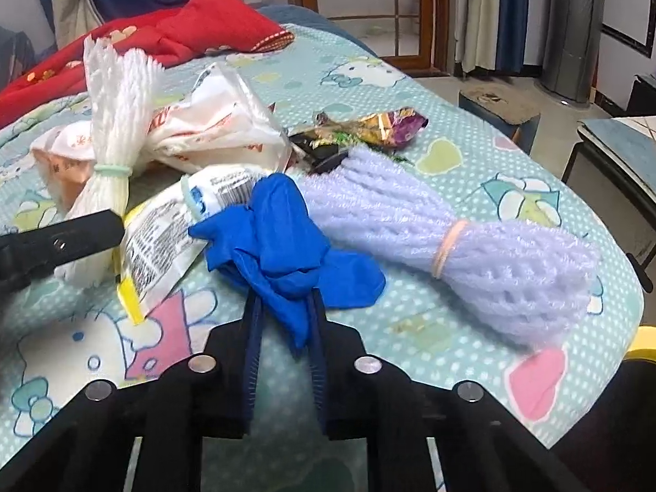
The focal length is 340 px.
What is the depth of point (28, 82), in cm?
48.4
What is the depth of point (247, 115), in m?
0.193
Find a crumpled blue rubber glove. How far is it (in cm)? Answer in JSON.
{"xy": [280, 235], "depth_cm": 12.8}
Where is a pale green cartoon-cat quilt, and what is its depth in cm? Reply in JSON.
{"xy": [480, 164], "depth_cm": 20.1}
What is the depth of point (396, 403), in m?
0.064
